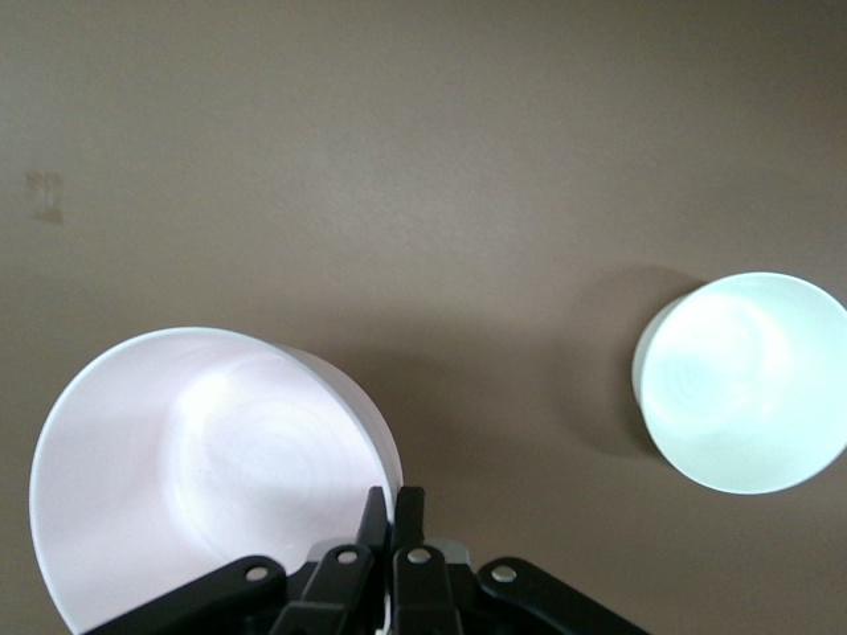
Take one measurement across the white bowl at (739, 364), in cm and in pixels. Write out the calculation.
Real size ≈ 12.3 cm
Edge pixels: (739, 274), (739, 492)
Size in the image = 492 - 274 = 218 px
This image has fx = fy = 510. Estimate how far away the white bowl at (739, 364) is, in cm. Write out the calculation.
Depth = focal length · real size / size in the image = 510 · 12.3 / 218 = 28.8 cm
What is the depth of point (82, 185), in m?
0.307
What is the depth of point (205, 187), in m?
0.306
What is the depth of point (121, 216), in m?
0.308
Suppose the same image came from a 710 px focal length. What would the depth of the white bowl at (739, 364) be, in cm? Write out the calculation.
Depth = focal length · real size / size in the image = 710 · 12.3 / 218 = 40.1 cm
